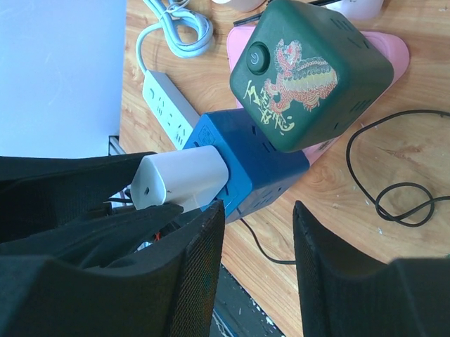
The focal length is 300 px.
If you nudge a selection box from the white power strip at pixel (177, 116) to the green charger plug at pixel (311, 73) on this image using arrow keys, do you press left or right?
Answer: right
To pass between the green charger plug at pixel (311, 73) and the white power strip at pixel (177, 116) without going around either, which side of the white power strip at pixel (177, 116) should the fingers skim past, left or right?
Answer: right
